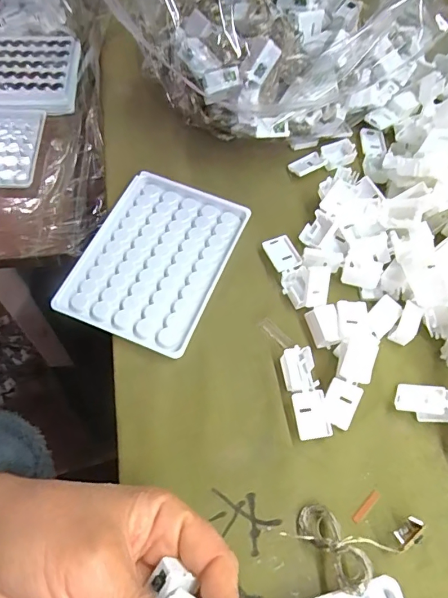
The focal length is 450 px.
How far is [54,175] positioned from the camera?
0.396m

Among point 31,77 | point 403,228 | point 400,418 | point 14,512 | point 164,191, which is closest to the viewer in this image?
point 14,512

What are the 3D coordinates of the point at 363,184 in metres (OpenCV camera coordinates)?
(0.102, -0.084, 0.333)

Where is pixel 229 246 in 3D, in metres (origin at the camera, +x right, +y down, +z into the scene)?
(0.004, -0.037, 0.326)

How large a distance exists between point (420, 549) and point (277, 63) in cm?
30.5

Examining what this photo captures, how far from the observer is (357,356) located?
11.06 inches

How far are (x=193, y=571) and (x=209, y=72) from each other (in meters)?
0.293

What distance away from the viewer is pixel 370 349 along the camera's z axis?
0.944ft

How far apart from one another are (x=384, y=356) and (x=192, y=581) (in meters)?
0.177

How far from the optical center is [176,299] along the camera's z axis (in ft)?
0.999

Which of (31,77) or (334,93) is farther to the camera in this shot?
(31,77)

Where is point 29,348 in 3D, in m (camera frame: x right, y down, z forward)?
(-0.427, 0.109, 0.994)

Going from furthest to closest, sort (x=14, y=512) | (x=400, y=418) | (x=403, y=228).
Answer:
(x=403, y=228)
(x=400, y=418)
(x=14, y=512)

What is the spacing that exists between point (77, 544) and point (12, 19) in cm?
53.3

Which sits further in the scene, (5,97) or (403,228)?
(5,97)

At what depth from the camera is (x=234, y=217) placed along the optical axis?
338 millimetres

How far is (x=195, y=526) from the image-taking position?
20.7 cm

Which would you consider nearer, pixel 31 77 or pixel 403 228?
pixel 403 228

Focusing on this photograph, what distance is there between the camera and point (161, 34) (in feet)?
1.096

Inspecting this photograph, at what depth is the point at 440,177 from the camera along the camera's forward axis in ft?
1.036

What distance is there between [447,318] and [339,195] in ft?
0.372

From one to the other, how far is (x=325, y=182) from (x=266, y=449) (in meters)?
0.196

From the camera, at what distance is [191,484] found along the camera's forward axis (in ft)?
0.837
